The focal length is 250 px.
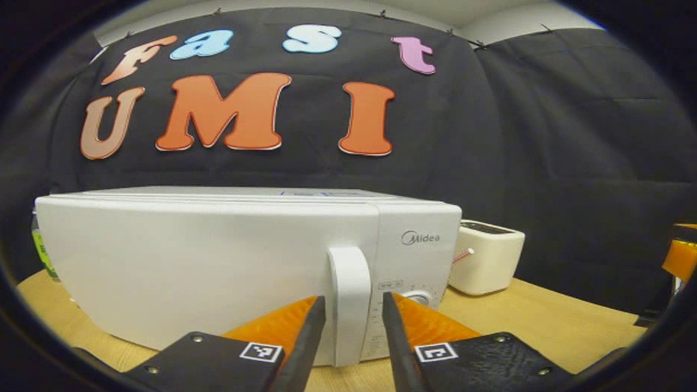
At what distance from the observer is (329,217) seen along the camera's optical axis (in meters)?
0.152

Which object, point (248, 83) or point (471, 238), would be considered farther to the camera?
point (248, 83)

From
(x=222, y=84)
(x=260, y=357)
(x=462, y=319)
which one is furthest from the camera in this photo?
(x=222, y=84)

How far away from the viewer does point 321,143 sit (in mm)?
595

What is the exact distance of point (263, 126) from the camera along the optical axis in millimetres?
580

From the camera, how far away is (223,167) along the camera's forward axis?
58.3 cm

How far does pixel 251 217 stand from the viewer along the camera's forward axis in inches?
5.61

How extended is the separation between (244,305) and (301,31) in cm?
80.7

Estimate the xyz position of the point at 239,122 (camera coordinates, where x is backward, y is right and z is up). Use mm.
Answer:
(-569, -289, 227)

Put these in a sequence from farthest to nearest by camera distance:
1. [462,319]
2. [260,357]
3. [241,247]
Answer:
[462,319]
[241,247]
[260,357]

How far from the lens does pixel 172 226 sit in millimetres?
130

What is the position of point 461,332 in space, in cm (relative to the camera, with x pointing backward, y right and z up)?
(-8.5, 5.3, -7.0)

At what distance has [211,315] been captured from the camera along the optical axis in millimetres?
145

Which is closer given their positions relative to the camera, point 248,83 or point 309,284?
point 309,284

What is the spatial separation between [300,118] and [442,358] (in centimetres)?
61.2

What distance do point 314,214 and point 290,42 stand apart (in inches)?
27.75

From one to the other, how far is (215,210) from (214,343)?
9.5cm

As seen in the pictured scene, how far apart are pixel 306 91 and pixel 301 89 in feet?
0.049

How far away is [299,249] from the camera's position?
0.495ft

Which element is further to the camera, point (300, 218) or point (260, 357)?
point (300, 218)

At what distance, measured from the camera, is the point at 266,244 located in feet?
0.481

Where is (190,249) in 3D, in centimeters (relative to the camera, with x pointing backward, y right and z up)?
(-13.5, -10.8, -4.1)

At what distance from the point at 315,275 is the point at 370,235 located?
49mm
